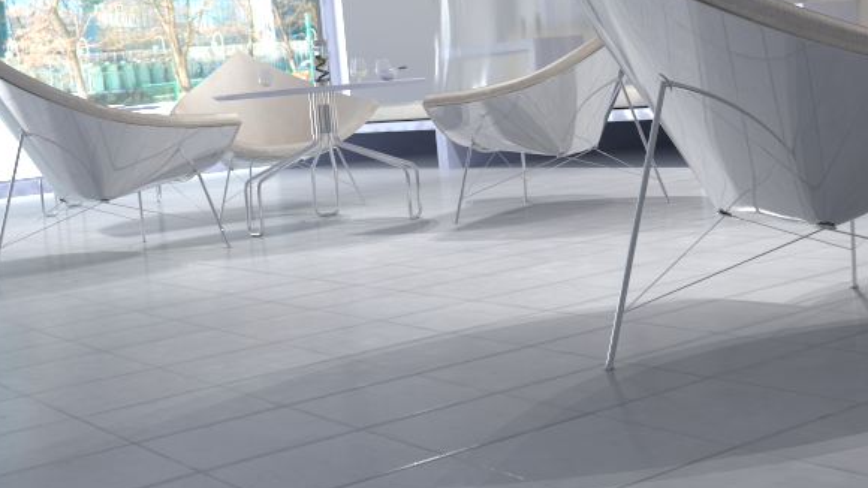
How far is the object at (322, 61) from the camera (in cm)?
520.7
